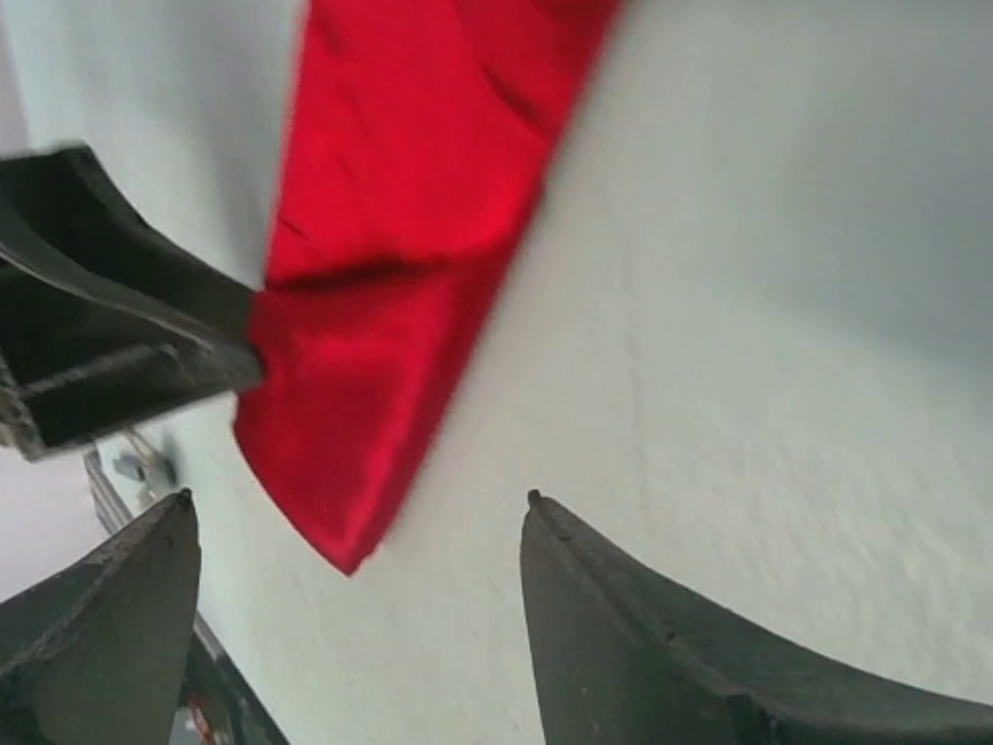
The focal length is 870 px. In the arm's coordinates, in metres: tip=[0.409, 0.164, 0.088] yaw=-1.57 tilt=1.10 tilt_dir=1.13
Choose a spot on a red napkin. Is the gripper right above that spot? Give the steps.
Red napkin: at (458, 13)
Going straight down, the gripper lands at: (666, 408)
Offset right in the image ≈ -0.063 m
Offset up in the image ≈ 0.072 m
Image right, in the arm's axes = (cos(yaw), sin(yaw)) = (cos(-1.57), sin(-1.57)) = (0.001, -1.000)
Image up, in the arm's axes = (-sin(yaw), cos(yaw)) = (1.000, 0.001)
Move = offset right * image right + offset up * image up = -0.063 * (0.001, -1.000) + 0.072 * (1.000, 0.001) = (0.072, 0.063) m
Goal = tip + move = (0.409, 0.164) + (0.072, 0.063) = (0.481, 0.227) m
Distance to move = sqrt(0.072^2 + 0.063^2) = 0.096 m
Lined up (within 0.02 m)? 0.096 >= 0.02, so no
